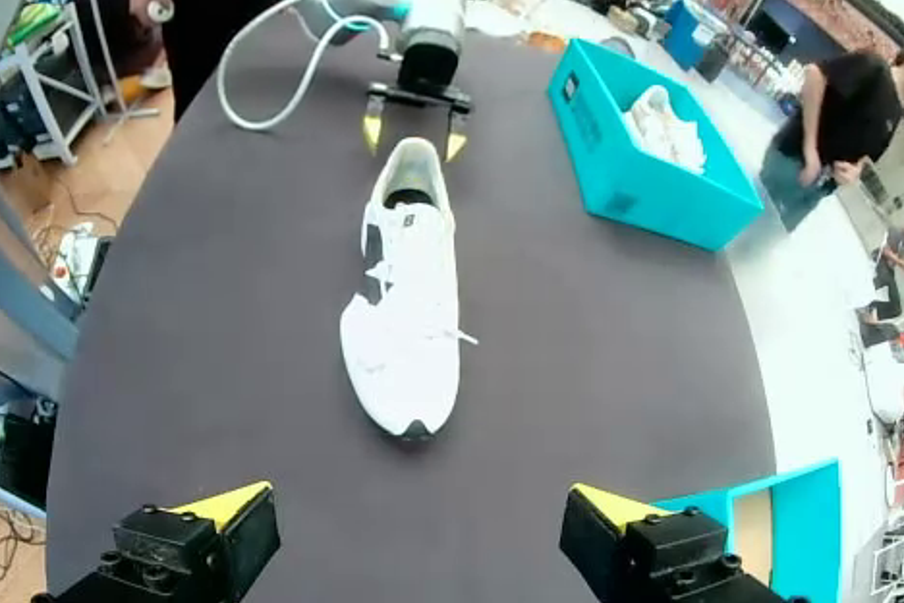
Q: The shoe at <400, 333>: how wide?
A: 0.098 m
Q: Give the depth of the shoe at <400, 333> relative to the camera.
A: 0.345 m
